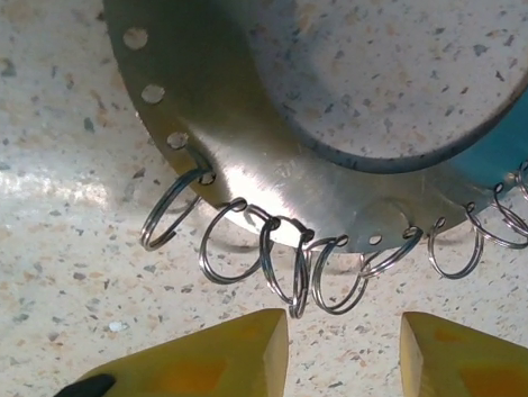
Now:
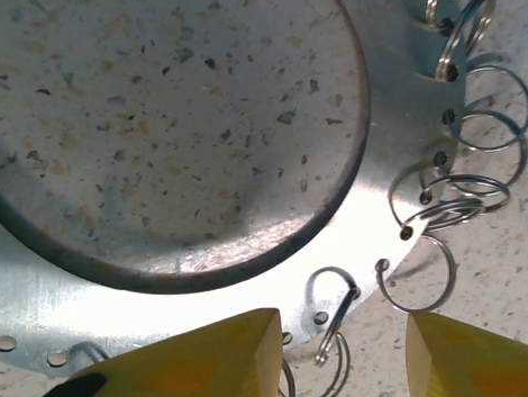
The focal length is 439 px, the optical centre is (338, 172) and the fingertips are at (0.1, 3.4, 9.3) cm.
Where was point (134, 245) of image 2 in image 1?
[315, 68]
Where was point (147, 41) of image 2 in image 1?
out of view
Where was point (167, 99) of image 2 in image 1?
out of view
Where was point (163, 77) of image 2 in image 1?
out of view
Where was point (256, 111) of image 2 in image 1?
[468, 29]
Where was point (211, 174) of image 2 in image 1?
[408, 53]
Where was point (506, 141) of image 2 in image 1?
out of view
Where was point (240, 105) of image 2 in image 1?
[464, 16]
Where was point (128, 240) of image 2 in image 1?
[315, 60]
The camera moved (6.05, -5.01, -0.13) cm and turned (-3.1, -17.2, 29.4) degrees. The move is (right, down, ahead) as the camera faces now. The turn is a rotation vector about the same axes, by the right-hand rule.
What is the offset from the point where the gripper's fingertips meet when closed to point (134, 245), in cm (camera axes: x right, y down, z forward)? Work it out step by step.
In image 1: (315, 68)
Lens distortion: small
Without the rotation = (315, 68) rotated by (3.1, 17.2, -29.4) degrees = (387, 34)
Disparity in x = 387 − 134 = 253 px
Pixels from centre = 387 − 338 = 49 px
Depth = (focal length × move right − pixels from centre × move ahead) / disparity = (439 × 6.05 − 49 × (-0.13)) / 253 = (2655.95 − (-6.37)) / 253 = 2662.32 / 253 = 10.5 cm
Right of the camera = (x − centre x) × depth / focal length = (134 − 338) × 10.5 / 439 = -4.9 cm
Down from the camera = (y − centre y) × depth / focal length = (245 − 172) × 10.5 / 439 = 1.7 cm
From the fingertips = (right, down, depth) − fingertips = (-4.9, 1.7, 10.5) − (0.1, 3.4, 9.3) = (-5.0, -1.7, 1.2) cm
Is that point where the fingertips would close? no
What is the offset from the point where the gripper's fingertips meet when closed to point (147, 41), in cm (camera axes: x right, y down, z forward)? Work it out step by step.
In image 1: out of view, so can't triangulate
Depth ≈ 9.1 cm
Right of the camera = (x − centre x) × depth / focal length = (147 − 338) × 9.1 / 439 = -4.0 cm
Down from the camera = (y − centre y) × depth / focal length = (41 − 172) × 9.1 / 439 = -2.7 cm
From the fingertips = (right, down, depth) − fingertips = (-4.0, -2.7, 9.1) − (0.1, 3.4, 9.3) = (-4.1, -6.1, -0.2) cm
Is that point where the fingertips would close? no
